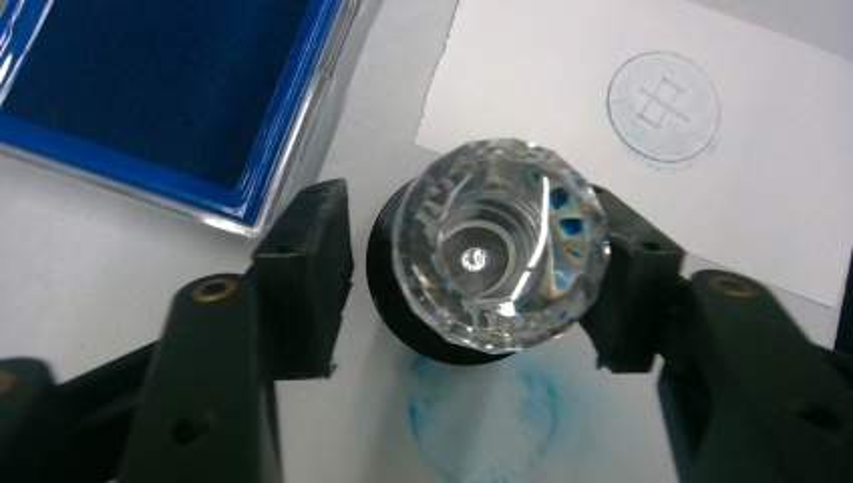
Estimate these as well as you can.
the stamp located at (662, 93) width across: 3.9 cm
